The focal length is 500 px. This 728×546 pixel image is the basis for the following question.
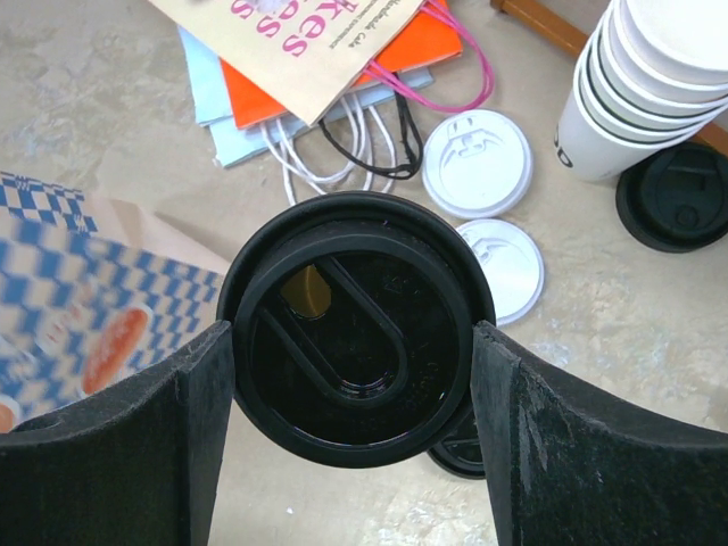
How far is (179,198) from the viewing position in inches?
18.34

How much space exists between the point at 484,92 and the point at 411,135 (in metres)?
0.07

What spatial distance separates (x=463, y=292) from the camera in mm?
153

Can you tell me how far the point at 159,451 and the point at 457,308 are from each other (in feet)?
0.30

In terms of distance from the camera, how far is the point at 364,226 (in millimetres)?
147

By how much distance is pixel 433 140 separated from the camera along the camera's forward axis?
0.41 meters

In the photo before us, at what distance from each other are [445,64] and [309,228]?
35.6cm

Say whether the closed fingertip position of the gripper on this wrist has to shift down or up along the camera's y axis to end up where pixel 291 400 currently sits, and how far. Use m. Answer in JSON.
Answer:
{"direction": "down", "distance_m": 0.024}

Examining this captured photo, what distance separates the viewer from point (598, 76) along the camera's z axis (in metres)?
0.29

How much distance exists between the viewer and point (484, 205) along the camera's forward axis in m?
0.40

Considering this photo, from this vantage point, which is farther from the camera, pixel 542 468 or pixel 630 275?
pixel 630 275

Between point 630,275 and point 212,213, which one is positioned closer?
point 630,275

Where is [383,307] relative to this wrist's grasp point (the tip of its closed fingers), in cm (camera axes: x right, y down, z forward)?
(1.0, -0.7, 0.8)

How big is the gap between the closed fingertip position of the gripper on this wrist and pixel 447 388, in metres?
0.04

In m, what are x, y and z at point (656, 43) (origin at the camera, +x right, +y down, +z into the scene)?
(0.140, -0.110, 0.237)

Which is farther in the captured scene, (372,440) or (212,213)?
(212,213)

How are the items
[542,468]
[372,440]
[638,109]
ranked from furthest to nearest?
[638,109], [372,440], [542,468]

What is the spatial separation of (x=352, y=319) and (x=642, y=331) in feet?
1.09

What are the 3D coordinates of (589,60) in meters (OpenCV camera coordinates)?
(0.138, -0.130, 0.304)

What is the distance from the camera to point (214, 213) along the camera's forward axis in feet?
1.51

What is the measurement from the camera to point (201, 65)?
1.542 feet

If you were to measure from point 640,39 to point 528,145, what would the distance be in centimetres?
15.6

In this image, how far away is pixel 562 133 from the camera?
0.38 meters

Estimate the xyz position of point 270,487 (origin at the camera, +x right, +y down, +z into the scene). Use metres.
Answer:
(-0.081, 0.184, 0.419)

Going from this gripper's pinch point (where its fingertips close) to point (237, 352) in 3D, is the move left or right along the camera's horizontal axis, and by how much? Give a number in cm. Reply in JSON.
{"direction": "left", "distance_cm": 3.4}

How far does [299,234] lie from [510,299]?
0.28 metres

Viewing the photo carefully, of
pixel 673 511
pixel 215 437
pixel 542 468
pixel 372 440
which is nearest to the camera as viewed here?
pixel 673 511
